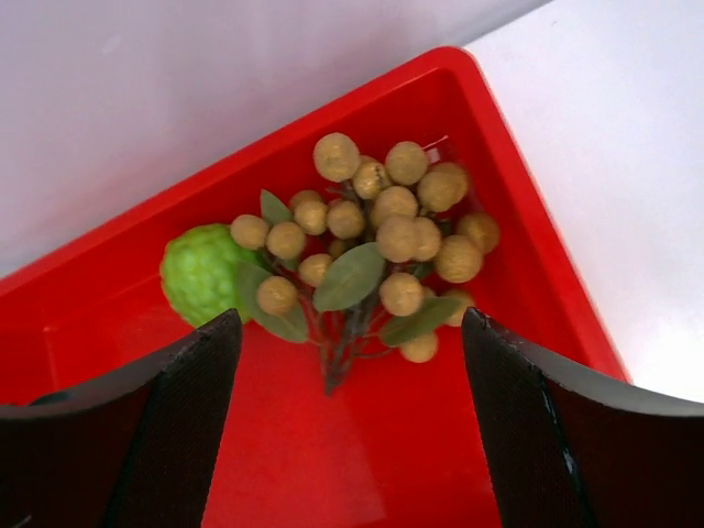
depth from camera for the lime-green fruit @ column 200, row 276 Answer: 26.8 centimetres.
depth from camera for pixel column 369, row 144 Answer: 27.9 centimetres.
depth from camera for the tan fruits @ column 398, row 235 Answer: 21.8 centimetres.
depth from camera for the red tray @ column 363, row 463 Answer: 28.8 centimetres.
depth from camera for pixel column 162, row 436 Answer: 8.8 centimetres.
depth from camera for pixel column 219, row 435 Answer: 12.5 centimetres.
